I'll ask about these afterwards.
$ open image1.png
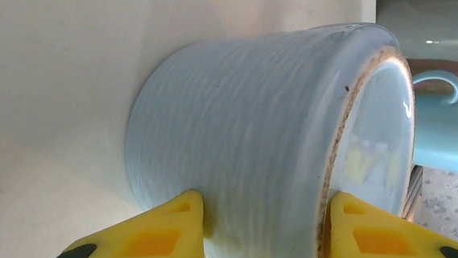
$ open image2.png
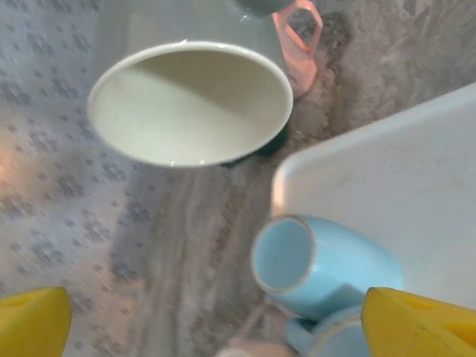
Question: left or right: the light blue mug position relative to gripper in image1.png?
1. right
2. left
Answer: 1

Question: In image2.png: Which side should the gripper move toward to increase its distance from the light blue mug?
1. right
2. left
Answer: 2

